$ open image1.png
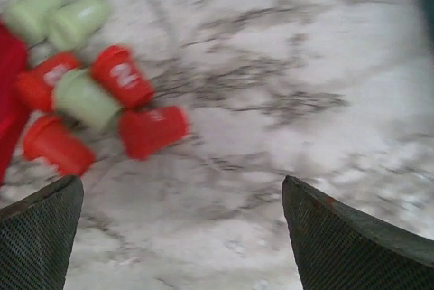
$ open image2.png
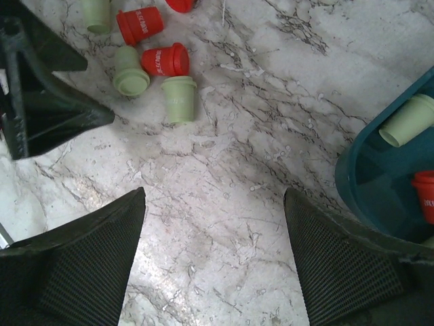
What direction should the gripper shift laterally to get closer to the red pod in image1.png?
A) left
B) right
A)
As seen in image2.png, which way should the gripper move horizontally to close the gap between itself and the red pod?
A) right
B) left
B)
